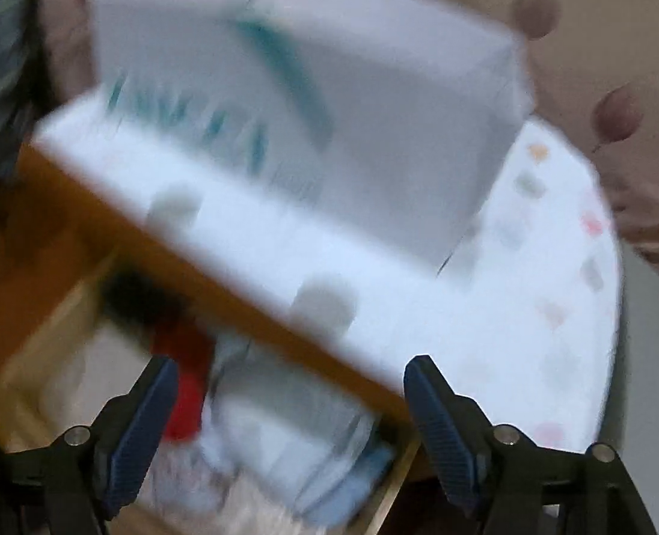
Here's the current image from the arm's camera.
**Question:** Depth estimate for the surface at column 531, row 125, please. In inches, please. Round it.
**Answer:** Depth: 15 inches.

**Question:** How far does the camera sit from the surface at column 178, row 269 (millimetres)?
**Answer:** Estimated at 190 millimetres.

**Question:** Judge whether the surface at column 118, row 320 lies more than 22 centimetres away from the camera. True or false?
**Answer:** True.

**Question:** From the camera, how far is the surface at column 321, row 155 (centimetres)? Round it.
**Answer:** 19 centimetres or so.

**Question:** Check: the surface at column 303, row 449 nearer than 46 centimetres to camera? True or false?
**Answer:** True.

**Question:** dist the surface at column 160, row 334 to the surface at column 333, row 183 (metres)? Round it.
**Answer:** That's roughly 0.26 metres.

